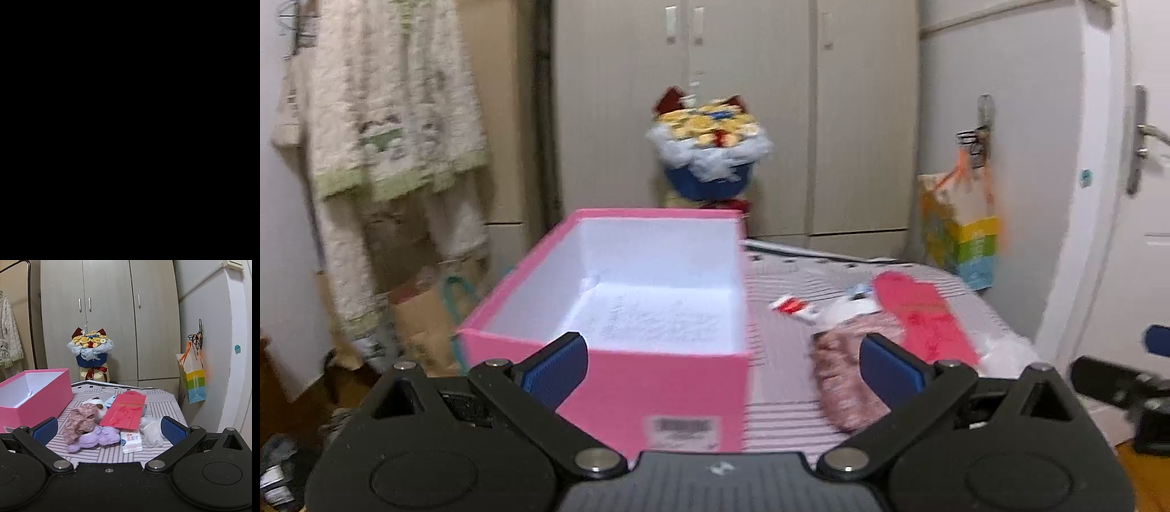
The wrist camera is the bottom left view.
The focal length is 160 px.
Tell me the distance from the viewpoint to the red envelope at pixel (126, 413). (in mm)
403 millimeters

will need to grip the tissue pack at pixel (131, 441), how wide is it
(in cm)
4.4 centimeters

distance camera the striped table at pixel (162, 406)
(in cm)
49.8 centimeters

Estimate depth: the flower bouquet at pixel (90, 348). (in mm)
896 millimeters

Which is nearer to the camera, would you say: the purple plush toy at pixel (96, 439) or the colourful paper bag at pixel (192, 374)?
The purple plush toy

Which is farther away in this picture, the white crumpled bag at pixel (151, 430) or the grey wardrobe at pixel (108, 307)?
The grey wardrobe

